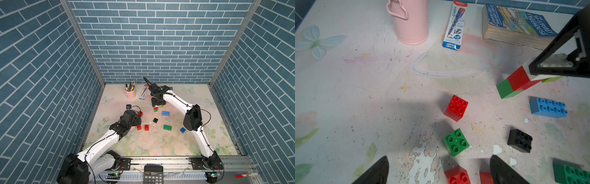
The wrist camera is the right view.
Query: How far is the fingertip position from the green square at (455, 142)? Roughly is fine.
Result: 8 centimeters
Query: Say whether the black square at (519, 142) is left of the gripper. True or false?
Result: false
Query: Under 7 centimeters from my fingertips to the red square at (456, 108)? True or false?
Result: false
